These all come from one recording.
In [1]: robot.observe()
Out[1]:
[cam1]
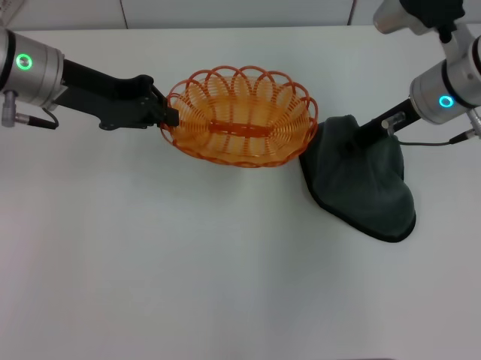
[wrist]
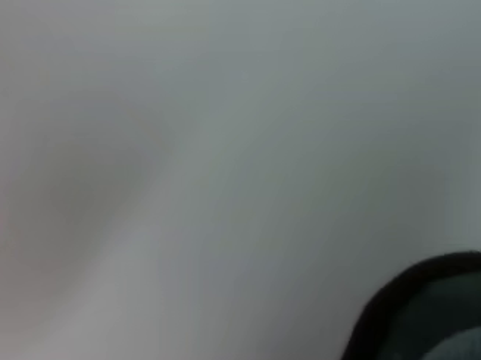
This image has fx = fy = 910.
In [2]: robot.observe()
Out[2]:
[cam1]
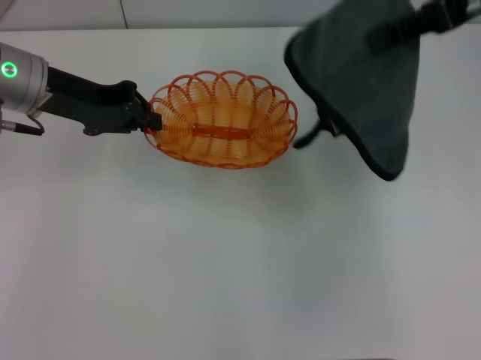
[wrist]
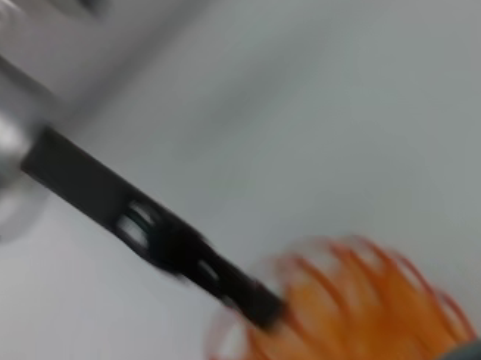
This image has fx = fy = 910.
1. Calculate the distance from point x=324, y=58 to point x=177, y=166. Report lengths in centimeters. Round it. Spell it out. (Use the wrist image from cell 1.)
six centimetres
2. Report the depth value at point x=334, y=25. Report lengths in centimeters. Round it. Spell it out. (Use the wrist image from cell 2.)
seventy-four centimetres
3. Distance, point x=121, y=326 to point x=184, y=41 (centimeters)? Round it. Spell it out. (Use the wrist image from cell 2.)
twenty-seven centimetres
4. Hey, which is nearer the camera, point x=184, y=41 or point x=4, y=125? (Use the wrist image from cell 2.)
point x=4, y=125
